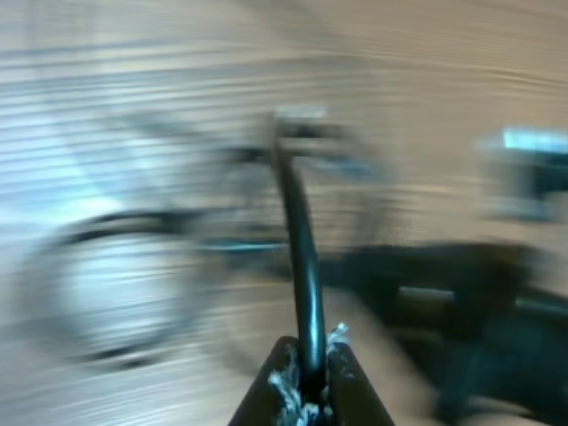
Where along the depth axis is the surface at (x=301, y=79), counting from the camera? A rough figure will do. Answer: Roughly 0.44 m.
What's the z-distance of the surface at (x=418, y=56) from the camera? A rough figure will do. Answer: Roughly 0.51 m.
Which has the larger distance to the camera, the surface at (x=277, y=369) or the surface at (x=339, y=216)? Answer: The surface at (x=339, y=216).
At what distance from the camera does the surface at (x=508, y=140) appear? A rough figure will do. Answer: Roughly 0.55 m.
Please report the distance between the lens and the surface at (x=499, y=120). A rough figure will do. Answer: Roughly 0.55 m.
